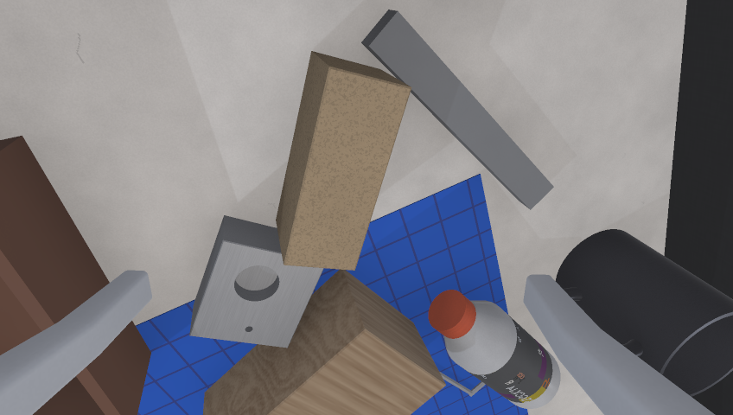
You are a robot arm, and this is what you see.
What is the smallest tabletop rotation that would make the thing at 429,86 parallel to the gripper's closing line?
43 deg
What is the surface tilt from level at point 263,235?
90 deg
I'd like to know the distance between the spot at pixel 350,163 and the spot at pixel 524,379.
218 millimeters
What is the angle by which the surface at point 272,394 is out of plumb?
0 deg
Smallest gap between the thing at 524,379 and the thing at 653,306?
22 millimeters
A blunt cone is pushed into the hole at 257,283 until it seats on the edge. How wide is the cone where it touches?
24 millimeters
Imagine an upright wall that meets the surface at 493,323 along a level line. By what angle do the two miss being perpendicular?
58 deg
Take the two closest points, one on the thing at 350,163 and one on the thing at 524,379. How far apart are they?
91 millimeters
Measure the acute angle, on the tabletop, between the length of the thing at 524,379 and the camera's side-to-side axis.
48 deg
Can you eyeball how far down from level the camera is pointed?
58 deg
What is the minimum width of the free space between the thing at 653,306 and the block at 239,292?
169 millimeters
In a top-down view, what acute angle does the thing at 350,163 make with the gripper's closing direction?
74 deg
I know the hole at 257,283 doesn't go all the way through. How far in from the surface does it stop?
10 millimeters
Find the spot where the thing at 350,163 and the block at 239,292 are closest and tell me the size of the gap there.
5 millimeters
